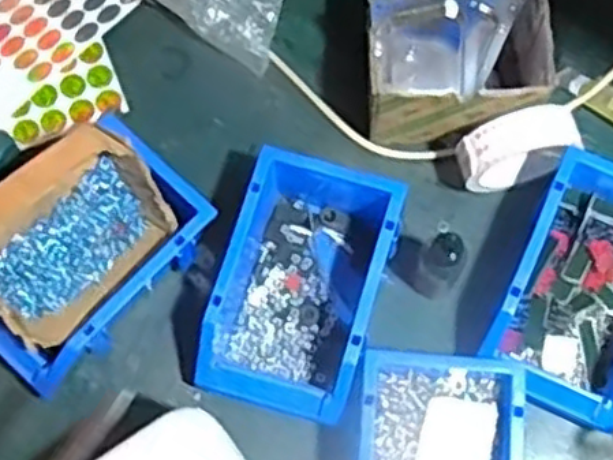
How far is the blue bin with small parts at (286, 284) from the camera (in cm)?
66.0
